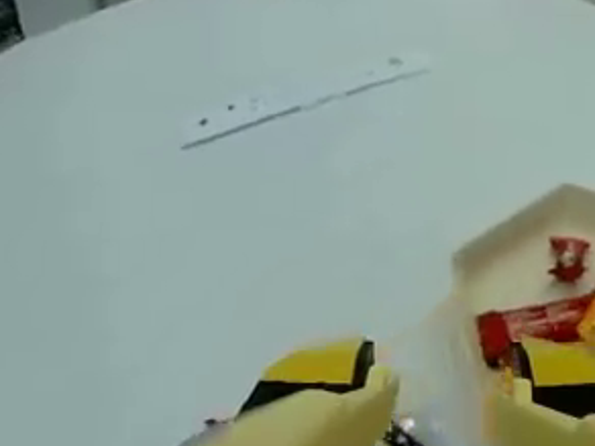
Q: How far is the spot at 239,379 from where the picture was taken?
A: 24.7 centimetres.
Q: I'd like the distance from the camera to the spot at 137,257.
A: 32.2 centimetres.
Q: the camera and the spot at 571,170 more than 20 centimetres apart? Yes or no?
A: Yes.
Q: does the spot at 269,241 exceed 20 centimetres in distance from the camera
Yes or no?
A: Yes.
Q: How far is the spot at 587,298 from me, looking through this camera?
A: 21.4 centimetres.
Q: Which one is less deep in the scene, the spot at 579,379 or the spot at 111,3?
A: The spot at 579,379.
Q: I'd like to know the distance between the spot at 269,241 and the spot at 571,170.
A: 25.8 centimetres.
